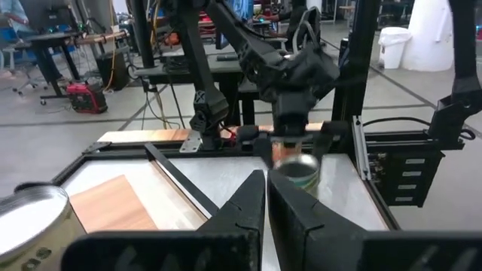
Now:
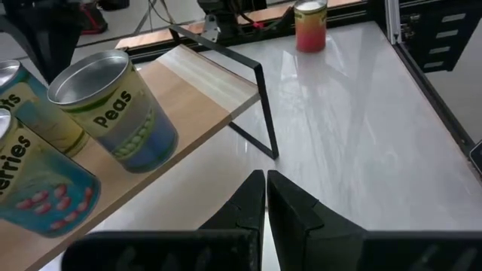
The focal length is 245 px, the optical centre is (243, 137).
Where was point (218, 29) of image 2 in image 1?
[200, 140]
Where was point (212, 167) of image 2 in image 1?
out of view
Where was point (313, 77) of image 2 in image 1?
hidden
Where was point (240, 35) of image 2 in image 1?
[220, 148]
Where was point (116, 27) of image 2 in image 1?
[115, 111]
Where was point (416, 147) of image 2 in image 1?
out of view
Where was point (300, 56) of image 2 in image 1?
hidden
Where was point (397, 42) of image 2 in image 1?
[367, 178]
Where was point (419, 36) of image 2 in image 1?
[387, 172]
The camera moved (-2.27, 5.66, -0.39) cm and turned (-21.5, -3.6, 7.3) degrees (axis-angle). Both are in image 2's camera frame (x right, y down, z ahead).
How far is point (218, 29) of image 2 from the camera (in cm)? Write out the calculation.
In image 1: (200, 140)
Lens distortion: small
With the camera's turn undone = (200, 140) rotated by (21.5, 3.6, -7.3) degrees = (208, 50)
Shift in y = 50 - 29 = 21 px
Pixels from centre = 50 - 137 = -87 px
Depth = (focal length * move down - pixels from centre * move ahead) / shift = (245 * 5.66 - (-87) * (-0.39)) / 21 = (1386.7 - 33.93) / 21 = 1352.77 / 21 = 64.4 cm
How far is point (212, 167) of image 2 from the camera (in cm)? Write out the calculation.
In image 1: out of view, so can't triangulate
Depth ≈ 41.4 cm
